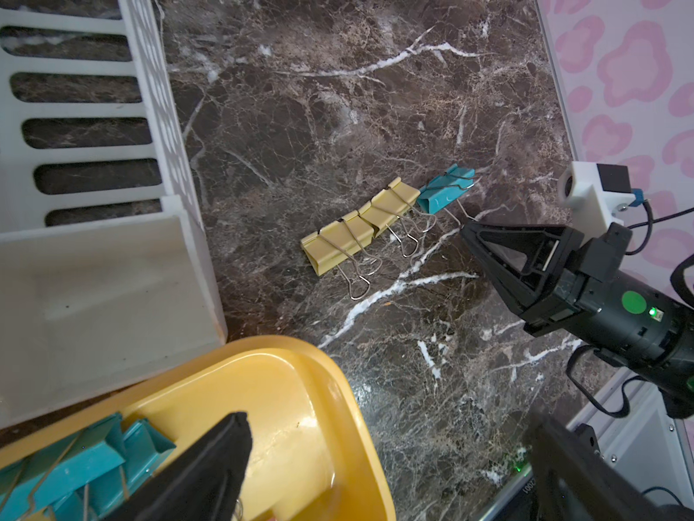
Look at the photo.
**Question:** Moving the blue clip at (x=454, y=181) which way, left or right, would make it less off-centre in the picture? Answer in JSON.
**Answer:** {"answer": "left"}

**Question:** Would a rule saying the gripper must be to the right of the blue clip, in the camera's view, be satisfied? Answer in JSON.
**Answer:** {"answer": "no"}

